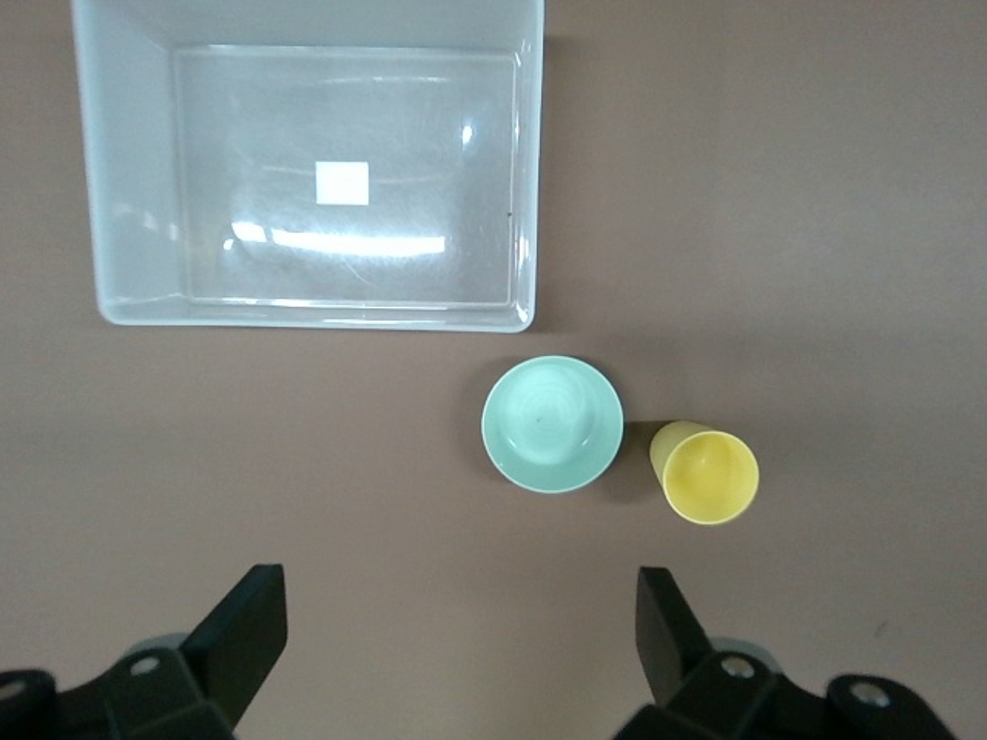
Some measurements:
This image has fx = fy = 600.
Operator: If the camera rolled a half turn around its lens axis, which side of the image would the tub at (x=310, y=170) be on, right or left?
Robot: right
Operator: To find the cup in a copy of this photo flipped top-to-bottom, should you look on the right or left?
Robot: right
Operator: After the wrist spins the camera 180 degrees about its viewing axis, where does the cup appear, right or left?
Robot: left
Operator: Would shoving the tub at (x=310, y=170) leftward bring it closer to the middle of the picture?
Robot: no
